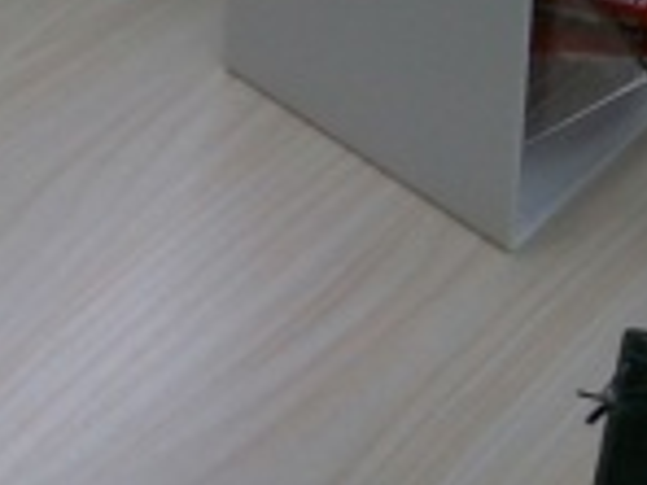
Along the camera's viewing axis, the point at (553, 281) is 31.9 cm out.
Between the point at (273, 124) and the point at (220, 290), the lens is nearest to the point at (220, 290).
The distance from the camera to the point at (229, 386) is 28.3 cm.
